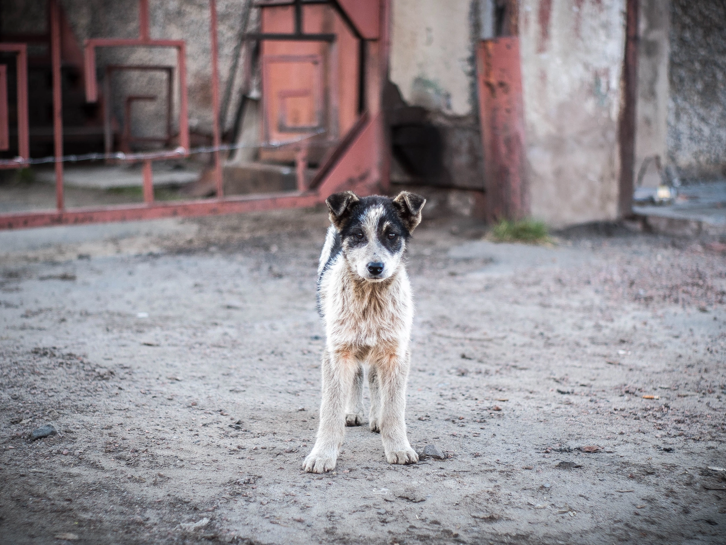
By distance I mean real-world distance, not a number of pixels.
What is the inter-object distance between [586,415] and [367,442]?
1.14 meters

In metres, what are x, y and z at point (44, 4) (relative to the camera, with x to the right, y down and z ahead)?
(-5.87, -4.94, 13.94)

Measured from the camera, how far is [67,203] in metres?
10.3

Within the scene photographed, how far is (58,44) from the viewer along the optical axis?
24.3 ft

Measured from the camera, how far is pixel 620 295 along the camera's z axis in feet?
20.0

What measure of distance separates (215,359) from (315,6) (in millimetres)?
6492

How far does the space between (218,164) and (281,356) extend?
400cm

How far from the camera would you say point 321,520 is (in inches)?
110

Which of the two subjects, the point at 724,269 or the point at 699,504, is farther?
the point at 724,269

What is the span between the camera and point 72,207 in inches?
395

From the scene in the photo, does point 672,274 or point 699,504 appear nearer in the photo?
point 699,504

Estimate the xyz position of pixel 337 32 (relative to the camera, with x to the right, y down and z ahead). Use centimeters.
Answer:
(-32, -301, 950)

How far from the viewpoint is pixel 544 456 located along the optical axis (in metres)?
3.38

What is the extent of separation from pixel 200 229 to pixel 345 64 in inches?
107

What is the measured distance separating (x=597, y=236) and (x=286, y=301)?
383 cm

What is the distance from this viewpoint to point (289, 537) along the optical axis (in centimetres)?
267

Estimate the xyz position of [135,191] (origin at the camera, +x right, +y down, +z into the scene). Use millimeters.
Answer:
(-3369, -1201, 11188)

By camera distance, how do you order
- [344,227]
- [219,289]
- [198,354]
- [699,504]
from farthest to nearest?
[219,289], [198,354], [344,227], [699,504]

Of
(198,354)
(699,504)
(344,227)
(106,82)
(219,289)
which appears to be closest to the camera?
(699,504)

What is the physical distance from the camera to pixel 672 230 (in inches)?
321

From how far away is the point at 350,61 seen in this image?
9.34 metres

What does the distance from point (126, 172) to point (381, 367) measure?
1016 centimetres
